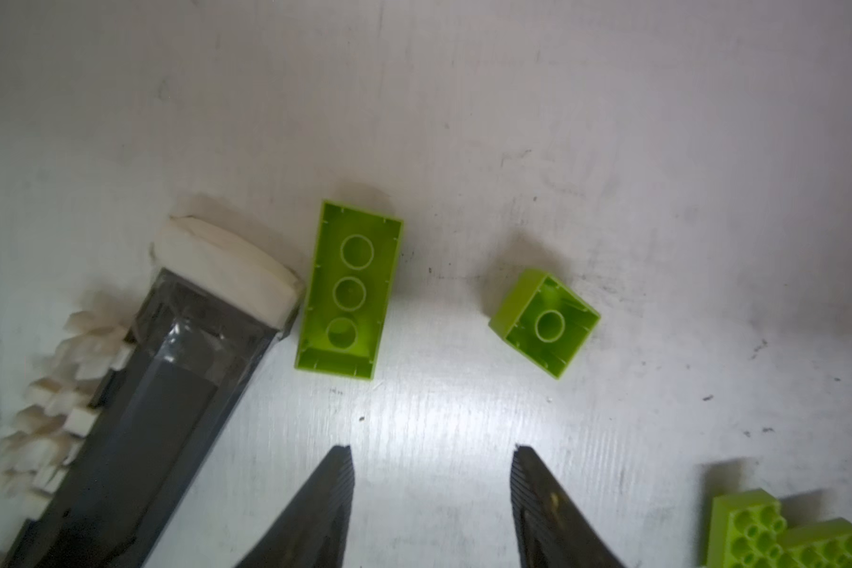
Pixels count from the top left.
How far is the square brick at [545, 324] in front of your fingers, counting only the gripper's forward direction?
=> 4.9 cm.
For the hand to aim right at the square brick at [545, 324], up or down according to its camera?
=> Up.
Am I to the right of the square brick at [545, 324], meaning I should slide left? Return a boolean.
=> False
